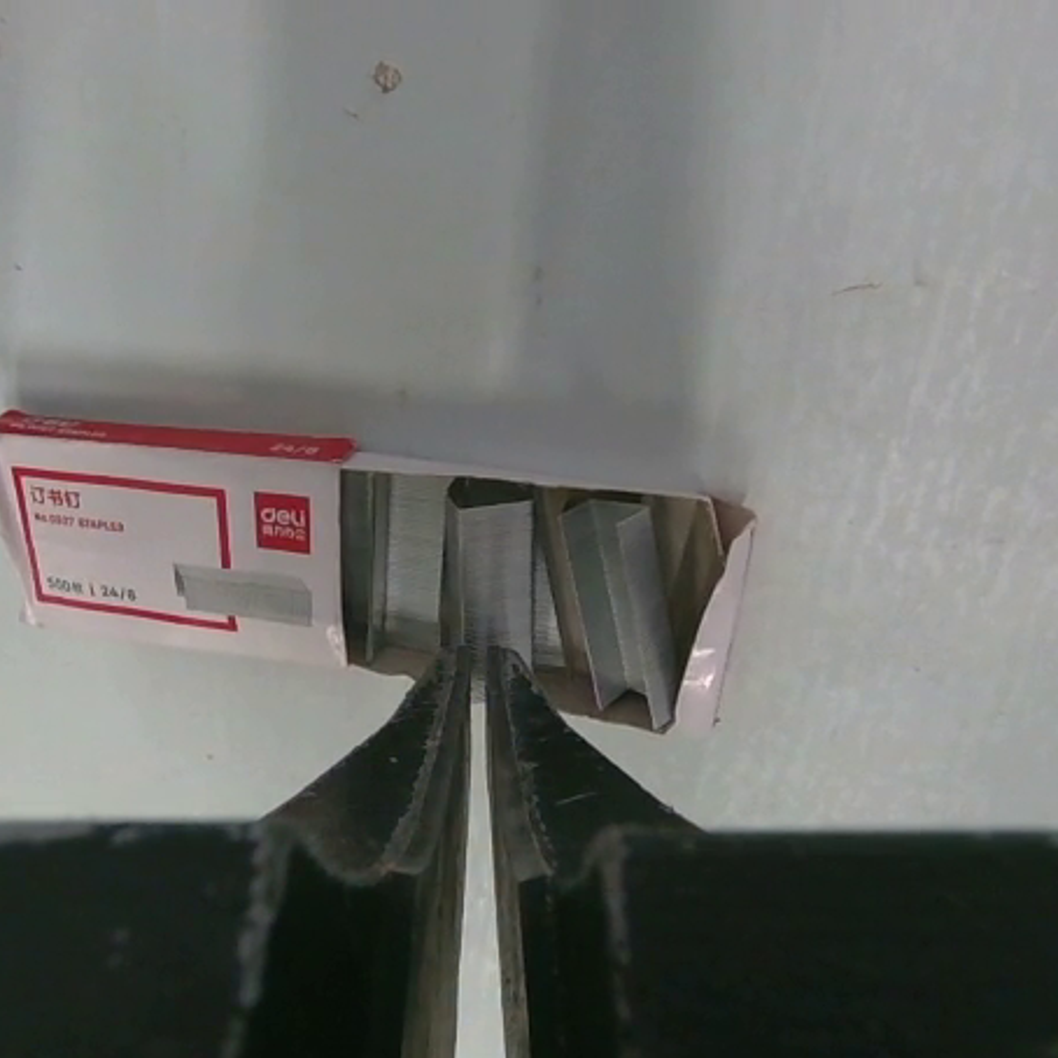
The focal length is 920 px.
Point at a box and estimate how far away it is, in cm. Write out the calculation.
Pixel: (217, 541)
Opposite edges: (338, 665), (374, 453)
Size in the image = √((374 − 338)² + (665 − 453)²) = 215 px
Actual size ≈ 3.6 cm
Depth = focal length × actual size ÷ size in the image = 920 × 3.6 ÷ 215 = 15.4 cm
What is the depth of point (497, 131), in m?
0.12
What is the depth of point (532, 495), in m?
0.14
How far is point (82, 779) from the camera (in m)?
0.20
